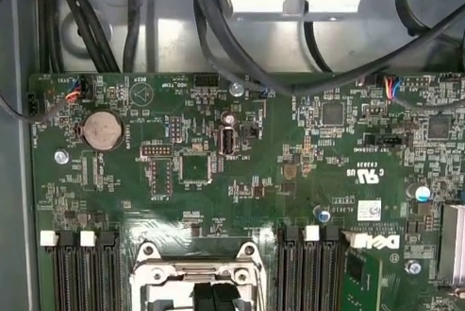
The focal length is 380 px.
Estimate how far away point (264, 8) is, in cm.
11.5
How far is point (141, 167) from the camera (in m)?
0.204
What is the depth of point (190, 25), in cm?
20.9
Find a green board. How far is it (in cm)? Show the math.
Location: (187, 181)
Endpoints: (35, 216), (442, 207)
Size in the image = √((442 - 35)² + (216 - 207)²) = 407 px
Actual size ≈ 22.6 cm
Depth = focal length × actual size / size in the image = 380 × 22.6 / 407 = 21.1 cm
